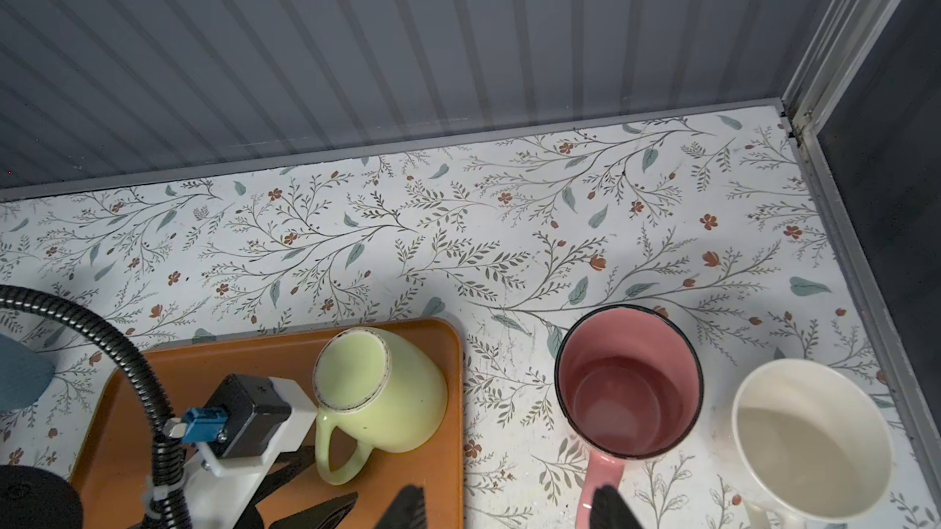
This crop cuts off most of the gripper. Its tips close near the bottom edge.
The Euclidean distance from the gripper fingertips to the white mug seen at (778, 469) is 31cm.
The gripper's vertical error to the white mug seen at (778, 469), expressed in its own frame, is 17cm down.
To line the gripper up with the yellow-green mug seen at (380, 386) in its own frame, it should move 9cm to the left and 10cm down.
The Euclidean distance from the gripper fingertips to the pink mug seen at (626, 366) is 27cm.
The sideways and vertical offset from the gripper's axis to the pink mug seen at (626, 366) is 9cm to the right and 13cm down.
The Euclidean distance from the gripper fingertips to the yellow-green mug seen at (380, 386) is 21cm.
